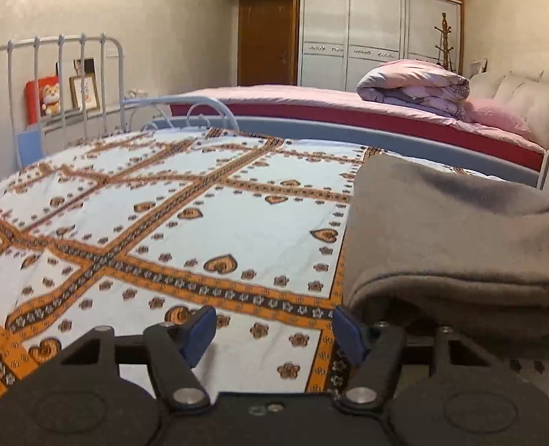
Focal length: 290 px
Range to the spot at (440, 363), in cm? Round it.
7
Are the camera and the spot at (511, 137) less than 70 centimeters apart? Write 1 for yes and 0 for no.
0
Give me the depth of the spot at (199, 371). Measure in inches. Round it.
5
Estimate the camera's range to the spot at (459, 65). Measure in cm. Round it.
278
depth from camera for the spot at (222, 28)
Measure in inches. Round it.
139
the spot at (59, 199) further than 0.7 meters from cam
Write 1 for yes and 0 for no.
0
